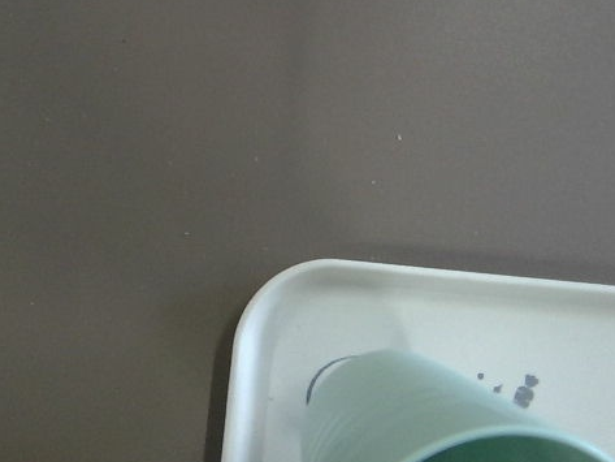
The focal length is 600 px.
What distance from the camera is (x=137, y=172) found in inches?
8.97

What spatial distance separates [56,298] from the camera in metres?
0.224

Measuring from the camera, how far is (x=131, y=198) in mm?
227

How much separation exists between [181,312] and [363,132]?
0.325 ft

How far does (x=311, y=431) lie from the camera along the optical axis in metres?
0.223

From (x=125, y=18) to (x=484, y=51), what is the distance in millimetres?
142

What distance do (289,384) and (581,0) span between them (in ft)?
0.627

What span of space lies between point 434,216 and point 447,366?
0.188ft

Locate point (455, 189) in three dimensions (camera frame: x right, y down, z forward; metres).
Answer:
(0.058, -0.016, 0.240)

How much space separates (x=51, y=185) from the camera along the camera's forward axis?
22.4 cm

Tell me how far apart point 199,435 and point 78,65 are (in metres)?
0.148

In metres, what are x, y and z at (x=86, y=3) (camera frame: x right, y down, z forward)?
(-0.086, -0.088, 0.226)

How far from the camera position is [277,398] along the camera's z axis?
23.1cm

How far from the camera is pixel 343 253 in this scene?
235 millimetres

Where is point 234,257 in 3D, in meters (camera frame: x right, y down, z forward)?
(-0.028, 0.010, 0.231)

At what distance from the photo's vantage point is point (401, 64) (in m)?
0.238

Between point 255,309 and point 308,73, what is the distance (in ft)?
0.305

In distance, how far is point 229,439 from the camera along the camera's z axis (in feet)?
0.725
